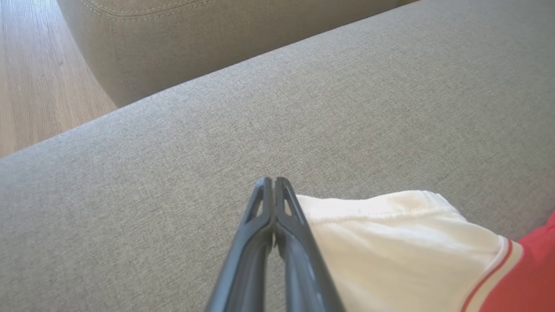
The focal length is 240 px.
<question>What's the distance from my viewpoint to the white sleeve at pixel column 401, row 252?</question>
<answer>Around 134 mm.</answer>
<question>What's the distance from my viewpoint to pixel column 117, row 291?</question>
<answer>Around 124 mm.</answer>
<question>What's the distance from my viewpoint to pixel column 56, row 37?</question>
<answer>Around 616 mm.</answer>
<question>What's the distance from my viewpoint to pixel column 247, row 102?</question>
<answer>Around 183 mm.</answer>
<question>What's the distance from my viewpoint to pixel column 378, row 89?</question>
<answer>Around 196 mm.</answer>
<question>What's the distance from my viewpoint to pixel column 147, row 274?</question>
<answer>Around 129 mm.</answer>
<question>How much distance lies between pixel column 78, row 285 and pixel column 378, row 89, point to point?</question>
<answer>Around 237 mm.</answer>
